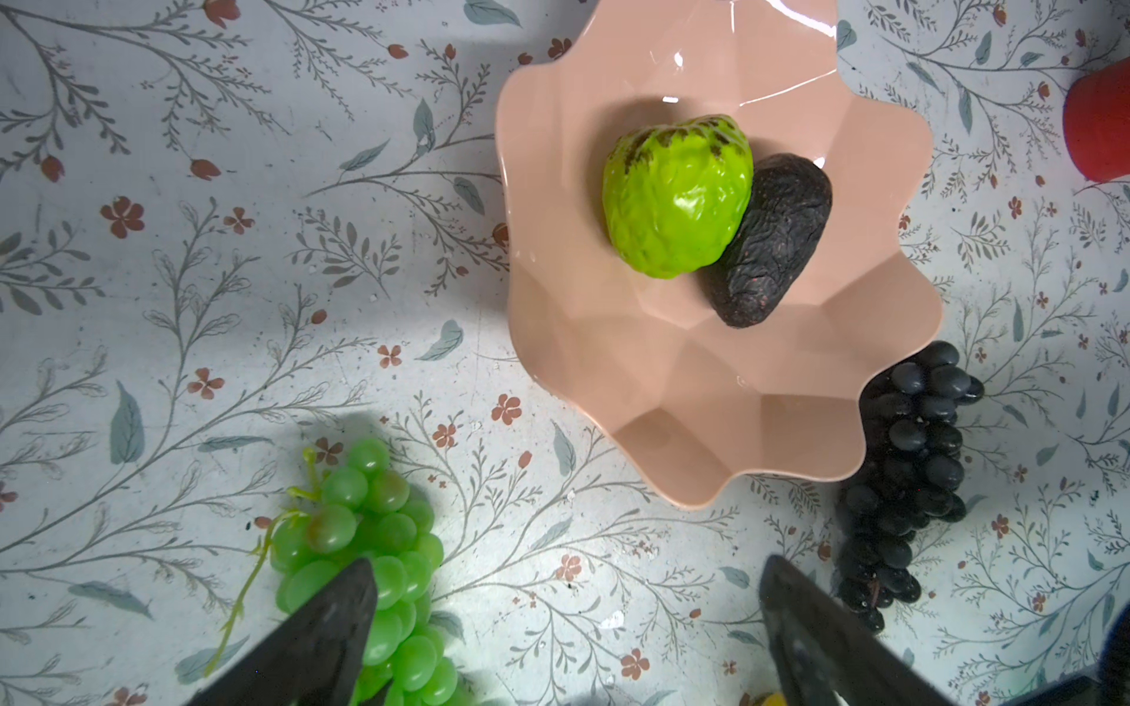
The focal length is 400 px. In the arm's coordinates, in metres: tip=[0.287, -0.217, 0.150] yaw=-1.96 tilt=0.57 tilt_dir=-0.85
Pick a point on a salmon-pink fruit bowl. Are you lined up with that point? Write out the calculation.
Salmon-pink fruit bowl: pixel (672, 390)
Going straight down, the gripper lands at: (499, 457)
Gap right in the picture ≈ 0.096 m
Gap up in the picture ≈ 0.035 m
Picture right, in the arm's axes = (cos(yaw), sin(yaw)) = (cos(-1.96), sin(-1.96)) = (-0.379, -0.925)
Picture up, in the arm's axes = (-sin(yaw), cos(yaw)) = (0.925, -0.379)
Move = gap right × picture right + gap up × picture up = 0.096 × (-0.379, -0.925) + 0.035 × (0.925, -0.379) = (-0.004, -0.102) m
New position = tip + move = (0.287, -0.217) + (-0.004, -0.102) = (0.283, -0.319) m
Distance to move = √((-0.004)² + (-0.102)²) = 0.102 m
Lined up (within 0.02 m)? 0.102 ≥ 0.02, so no
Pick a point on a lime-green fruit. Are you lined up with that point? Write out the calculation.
Lime-green fruit: pixel (675, 196)
Going straight down, the gripper lands at: (499, 457)
Gap right in the picture ≈ 0.069 m
Gap up in the picture ≈ 0.119 m
Picture right, in the arm's axes = (cos(yaw), sin(yaw)) = (cos(-1.96), sin(-1.96)) = (-0.379, -0.925)
Picture up, in the arm's axes = (-sin(yaw), cos(yaw)) = (0.925, -0.379)
Move = gap right × picture right + gap up × picture up = 0.069 × (-0.379, -0.925) + 0.119 × (0.925, -0.379) = (0.084, -0.109) m
New position = tip + move = (0.287, -0.217) + (0.084, -0.109) = (0.371, -0.326) m
Distance to move = √(0.084² + (-0.109)²) = 0.138 m
Lined up (within 0.02 m)? 0.138 ≥ 0.02, so no
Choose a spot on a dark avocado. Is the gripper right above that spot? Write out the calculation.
Dark avocado: pixel (770, 243)
Going straight down, the gripper lands at: (499, 457)
Gap right in the picture ≈ 0.135 m
Gap up in the picture ≈ 0.108 m
Picture right, in the arm's axes = (cos(yaw), sin(yaw)) = (cos(-1.96), sin(-1.96)) = (-0.379, -0.925)
Picture up, in the arm's axes = (-sin(yaw), cos(yaw)) = (0.925, -0.379)
Move = gap right × picture right + gap up × picture up = 0.135 × (-0.379, -0.925) + 0.108 × (0.925, -0.379) = (0.049, -0.166) m
New position = tip + move = (0.287, -0.217) + (0.049, -0.166) = (0.336, -0.383) m
Distance to move = √(0.049² + (-0.166)²) = 0.173 m
Lined up (within 0.02 m)? 0.173 ≥ 0.02, so no
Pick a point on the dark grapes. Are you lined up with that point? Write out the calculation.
Dark grapes: pixel (912, 465)
Going straight down, the gripper lands at: (499, 457)
Gap right in the picture ≈ 0.247 m
Gap up in the picture ≈ -0.010 m
Picture right, in the arm's axes = (cos(yaw), sin(yaw)) = (cos(-1.96), sin(-1.96)) = (-0.379, -0.925)
Picture up, in the arm's axes = (-sin(yaw), cos(yaw)) = (0.925, -0.379)
Move = gap right × picture right + gap up × picture up = 0.247 × (-0.379, -0.925) + (-0.010) × (0.925, -0.379) = (-0.103, -0.225) m
New position = tip + move = (0.287, -0.217) + (-0.103, -0.225) = (0.184, -0.442) m
Distance to move = √((-0.103)² + (-0.225)²) = 0.247 m
Lined up (within 0.02 m)? 0.247 ≥ 0.02, so no
